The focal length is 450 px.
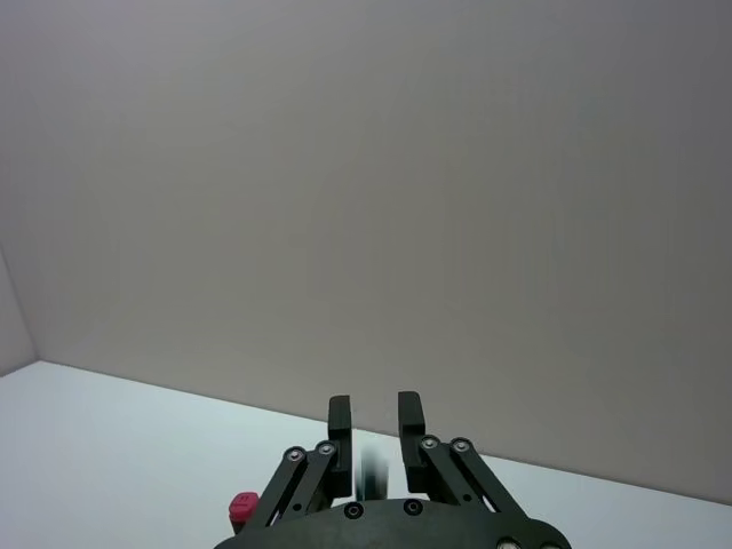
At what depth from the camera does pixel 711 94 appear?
11.67 inches

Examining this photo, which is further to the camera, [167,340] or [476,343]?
[167,340]

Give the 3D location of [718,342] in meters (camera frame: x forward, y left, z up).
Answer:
(0.341, -0.272, -0.052)

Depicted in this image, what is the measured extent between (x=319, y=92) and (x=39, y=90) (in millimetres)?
387

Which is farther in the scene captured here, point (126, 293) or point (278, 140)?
point (126, 293)

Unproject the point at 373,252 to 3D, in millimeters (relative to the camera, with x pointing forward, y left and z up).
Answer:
(440, -9, 22)

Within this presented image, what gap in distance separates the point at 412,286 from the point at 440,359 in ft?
0.26

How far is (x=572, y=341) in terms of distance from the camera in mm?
388

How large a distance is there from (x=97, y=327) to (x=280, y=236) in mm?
380

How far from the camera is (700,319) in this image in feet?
1.12

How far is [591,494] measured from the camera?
1.308 ft

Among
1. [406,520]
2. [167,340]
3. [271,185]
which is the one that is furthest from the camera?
[167,340]

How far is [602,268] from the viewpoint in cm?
35.9

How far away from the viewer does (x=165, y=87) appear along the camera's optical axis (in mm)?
471

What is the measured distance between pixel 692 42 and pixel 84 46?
1.877 feet

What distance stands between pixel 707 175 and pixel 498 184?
0.467 feet

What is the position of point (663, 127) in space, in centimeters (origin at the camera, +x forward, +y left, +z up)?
(31.3, -21.0, 10.3)

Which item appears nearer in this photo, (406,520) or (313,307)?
(406,520)

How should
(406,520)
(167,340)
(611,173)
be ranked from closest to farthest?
(406,520) → (611,173) → (167,340)

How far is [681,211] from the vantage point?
32.4 centimetres

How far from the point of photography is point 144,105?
0.49 meters

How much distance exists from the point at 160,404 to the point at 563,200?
1.765 ft

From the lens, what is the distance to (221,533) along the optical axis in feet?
1.30
